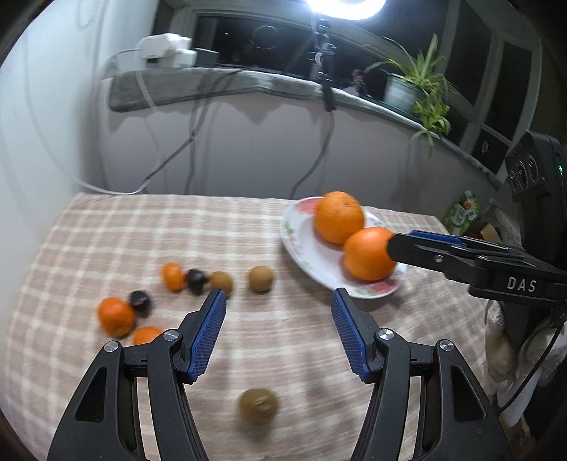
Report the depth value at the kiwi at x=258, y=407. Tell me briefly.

The depth is 12cm.

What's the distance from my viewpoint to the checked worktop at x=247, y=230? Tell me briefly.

Roughly 29cm from the viewpoint.

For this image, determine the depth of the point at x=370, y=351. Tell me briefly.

Somewhere near 7cm.

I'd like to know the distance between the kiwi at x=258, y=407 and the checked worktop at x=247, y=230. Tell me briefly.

Just about 22cm.

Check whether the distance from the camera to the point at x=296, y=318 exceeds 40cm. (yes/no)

No.

